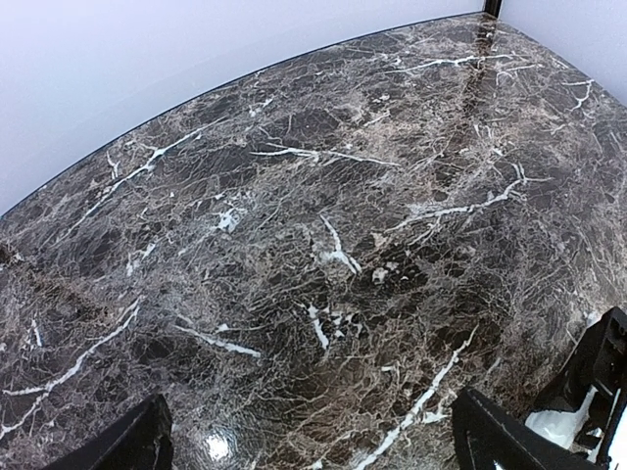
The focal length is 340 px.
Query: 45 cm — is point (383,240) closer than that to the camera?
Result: Yes
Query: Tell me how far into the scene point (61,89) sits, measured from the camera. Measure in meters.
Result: 0.356 m
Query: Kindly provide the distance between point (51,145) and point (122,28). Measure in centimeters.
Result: 20.9 cm
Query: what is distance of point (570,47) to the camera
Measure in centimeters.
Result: 49.0 cm
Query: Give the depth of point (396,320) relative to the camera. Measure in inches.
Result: 10.5 in
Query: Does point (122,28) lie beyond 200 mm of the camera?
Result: Yes
